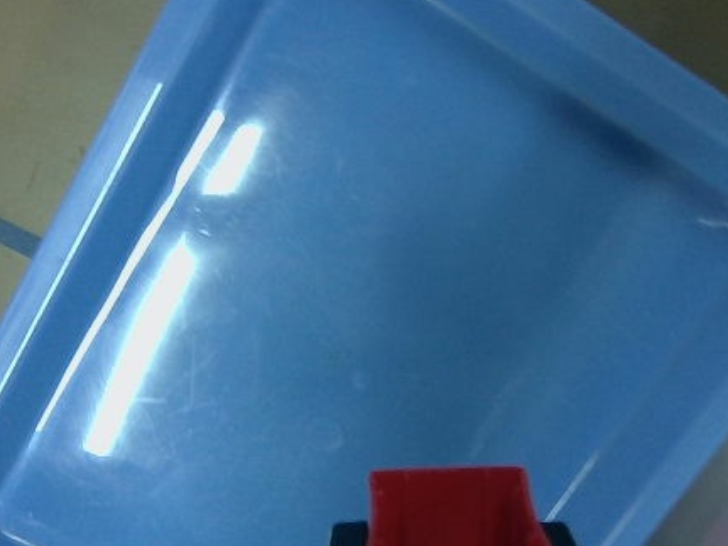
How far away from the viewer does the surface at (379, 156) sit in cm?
30.5 centimetres

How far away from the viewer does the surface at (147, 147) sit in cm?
28.3 centimetres

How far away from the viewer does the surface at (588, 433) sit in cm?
33.3 centimetres

